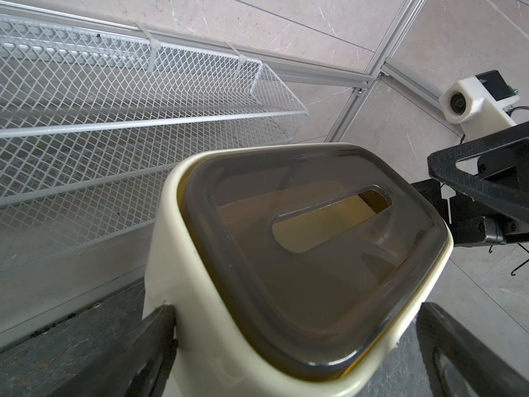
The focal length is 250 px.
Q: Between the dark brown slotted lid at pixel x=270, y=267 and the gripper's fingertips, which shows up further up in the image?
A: The dark brown slotted lid at pixel x=270, y=267.
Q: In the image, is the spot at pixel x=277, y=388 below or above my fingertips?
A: Below.
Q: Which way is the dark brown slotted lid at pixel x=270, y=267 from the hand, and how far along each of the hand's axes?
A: 0.011 metres left / 0.014 metres up / 0.012 metres forward.
